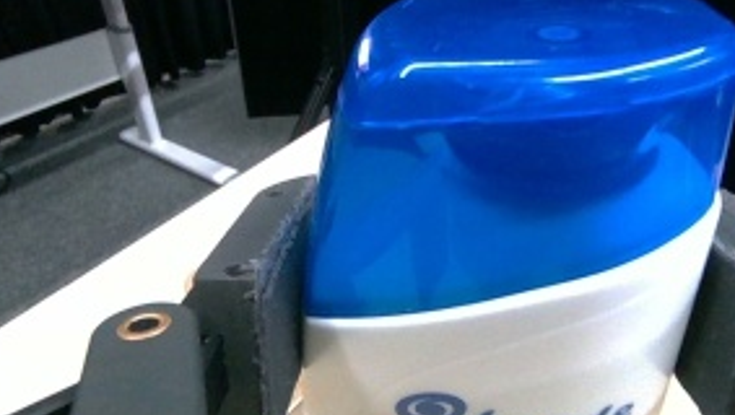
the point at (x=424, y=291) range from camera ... 69 millimetres
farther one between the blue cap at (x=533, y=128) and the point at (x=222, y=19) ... The point at (x=222, y=19)
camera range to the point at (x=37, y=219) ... 1564 millimetres
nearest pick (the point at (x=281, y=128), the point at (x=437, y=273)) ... The point at (x=437, y=273)
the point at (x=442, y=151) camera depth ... 61 millimetres
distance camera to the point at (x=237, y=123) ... 1930 millimetres
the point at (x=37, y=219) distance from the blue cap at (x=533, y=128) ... 1741 millimetres
